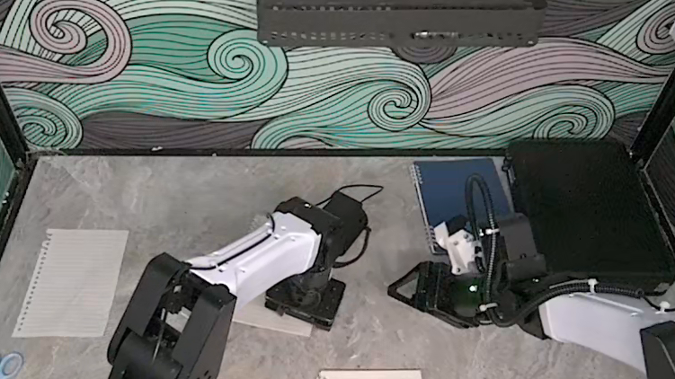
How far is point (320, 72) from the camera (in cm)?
113.8
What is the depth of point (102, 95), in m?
1.168
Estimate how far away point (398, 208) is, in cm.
115.1
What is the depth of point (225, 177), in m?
1.210
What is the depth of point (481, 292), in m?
0.825
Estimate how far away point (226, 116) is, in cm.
122.0
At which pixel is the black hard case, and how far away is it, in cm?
(645, 250), 56.8 cm
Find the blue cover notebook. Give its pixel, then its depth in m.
(457, 188), 1.179 m
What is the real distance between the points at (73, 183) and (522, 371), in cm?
82.6
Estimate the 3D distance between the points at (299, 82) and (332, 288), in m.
0.411
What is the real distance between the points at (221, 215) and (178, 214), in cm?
7.9
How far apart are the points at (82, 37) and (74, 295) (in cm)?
43.1
